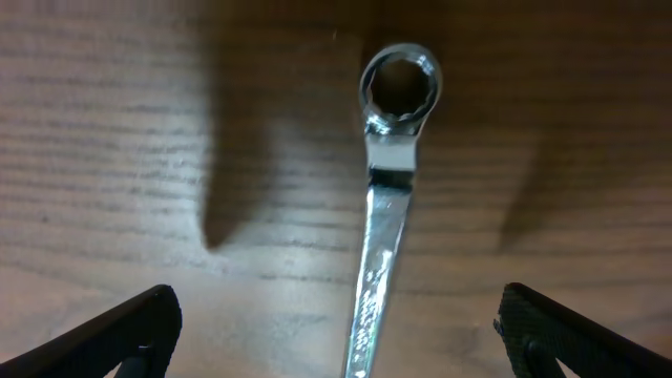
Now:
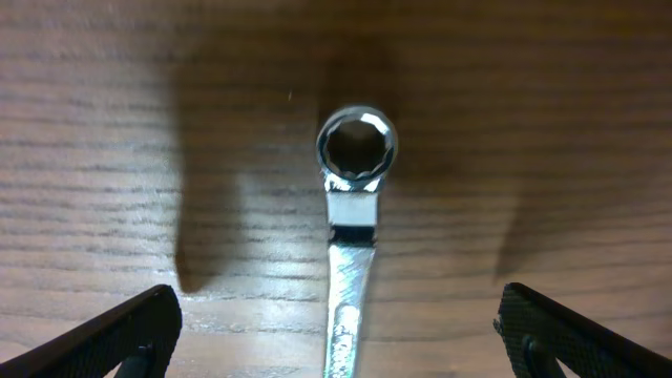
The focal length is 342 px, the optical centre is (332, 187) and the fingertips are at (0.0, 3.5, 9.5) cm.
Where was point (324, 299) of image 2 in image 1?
[355, 247]
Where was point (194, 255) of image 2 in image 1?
[230, 200]
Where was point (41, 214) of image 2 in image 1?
[88, 155]
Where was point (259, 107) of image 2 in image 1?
[303, 47]
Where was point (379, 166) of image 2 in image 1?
[421, 108]
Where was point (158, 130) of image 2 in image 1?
[202, 70]
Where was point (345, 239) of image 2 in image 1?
[384, 183]
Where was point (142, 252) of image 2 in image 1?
[180, 195]
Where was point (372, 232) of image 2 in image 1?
[410, 177]
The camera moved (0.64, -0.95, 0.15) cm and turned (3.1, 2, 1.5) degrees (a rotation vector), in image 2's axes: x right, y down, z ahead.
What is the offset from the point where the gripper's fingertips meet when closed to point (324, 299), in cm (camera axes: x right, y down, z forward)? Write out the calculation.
Same point in image 1: (355, 247)
Lens distortion: small
Corrected for the turn = (355, 247) rotated by (-3.1, -2, -1.5) degrees = (345, 266)
Shift in y = 266 - 299 = -33 px
Pixels from centre = 266 - 187 = 79 px
Depth = (focal length * move down - pixels from centre * move ahead) / shift = (342 * (-0.95) - 79 * 0.15) / (-33) = (-324.9 - 11.85) / (-33) = -336.75 / (-33) = 10.2 cm
Right of the camera = (x - centre x) * depth / focal length = (324 - 332) * 10.2 / 342 = -0.2 cm
Down from the camera = (y - centre y) * depth / focal length = (299 - 187) * 10.2 / 342 = 3.3 cm
From the fingertips = (right, down, depth) - fingertips = (-0.2, 3.3, 10.2) - (0.0, 3.5, 9.5) = (-0.2, -0.2, 0.7) cm
Between the fingers? maybe
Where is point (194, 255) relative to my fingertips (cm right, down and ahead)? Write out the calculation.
Same point in image 1: (230, 200)
Lens distortion: small
Corrected for the turn = (230, 200) rotated by (-3.1, -2, -1.5) degrees = (217, 222)
Shift in y = 222 - 255 = -33 px
Pixels from centre = 222 - 187 = 35 px
Depth = (focal length * move down - pixels from centre * move ahead) / shift = (342 * (-0.95) - 35 * 0.15) / (-33) = (-324.9 - 5.25) / (-33) = -330.15 / (-33) = 10.0 cm
Right of the camera = (x - centre x) * depth / focal length = (194 - 332) * 10.0 / 342 = -4.0 cm
Down from the camera = (y - centre y) * depth / focal length = (255 - 187) * 10.0 / 342 = 2.0 cm
From the fingertips = (right, down, depth) - fingertips = (-4.0, 2.0, 10.0) - (0.0, 3.5, 9.5) = (-4.0, -1.5, 0.5) cm
Between the fingers? maybe
